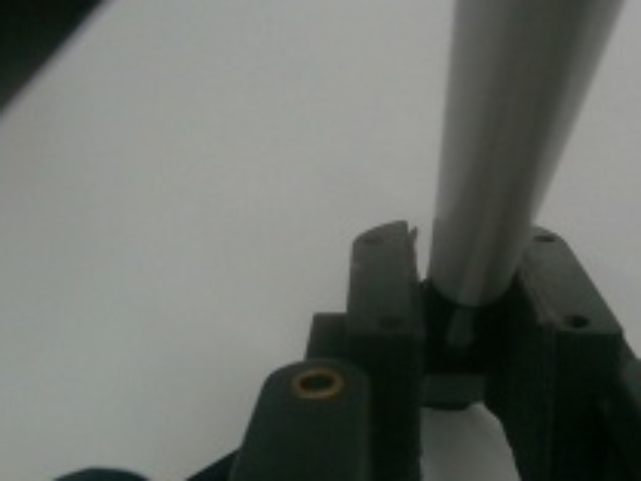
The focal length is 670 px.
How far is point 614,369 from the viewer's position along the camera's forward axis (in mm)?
73

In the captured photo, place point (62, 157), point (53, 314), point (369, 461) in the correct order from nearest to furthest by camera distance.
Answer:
point (369, 461) < point (53, 314) < point (62, 157)

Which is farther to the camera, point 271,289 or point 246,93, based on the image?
point 246,93

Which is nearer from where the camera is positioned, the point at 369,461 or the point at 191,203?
the point at 369,461

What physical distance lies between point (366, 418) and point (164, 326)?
0.093m

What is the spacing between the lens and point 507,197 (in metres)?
0.067

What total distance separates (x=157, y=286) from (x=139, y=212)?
2.4 cm

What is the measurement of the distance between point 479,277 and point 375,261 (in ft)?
0.057

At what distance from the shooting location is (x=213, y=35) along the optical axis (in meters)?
0.192

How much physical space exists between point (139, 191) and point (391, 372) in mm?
115

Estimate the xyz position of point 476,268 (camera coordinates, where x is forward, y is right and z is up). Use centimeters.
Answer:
(8.0, 1.9, -0.3)

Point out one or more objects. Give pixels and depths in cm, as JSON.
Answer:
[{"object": "grey tapered pen-like rod", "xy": [544, 26], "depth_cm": 4.7}]

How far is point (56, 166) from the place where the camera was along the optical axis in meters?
0.194

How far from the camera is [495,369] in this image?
9.2cm

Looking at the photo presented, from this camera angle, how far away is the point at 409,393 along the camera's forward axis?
7.7 cm

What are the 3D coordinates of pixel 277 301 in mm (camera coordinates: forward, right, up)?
(142, -9, -13)

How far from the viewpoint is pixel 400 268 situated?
0.092 meters

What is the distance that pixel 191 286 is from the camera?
6.04 inches
